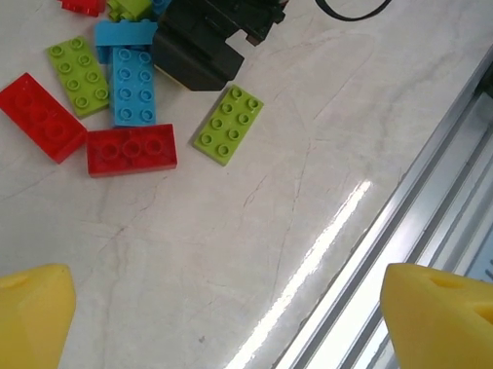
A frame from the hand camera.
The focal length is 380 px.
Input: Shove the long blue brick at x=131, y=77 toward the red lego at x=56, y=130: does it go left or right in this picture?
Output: left
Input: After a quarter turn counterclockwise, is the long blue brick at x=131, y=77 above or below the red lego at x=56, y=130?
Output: above
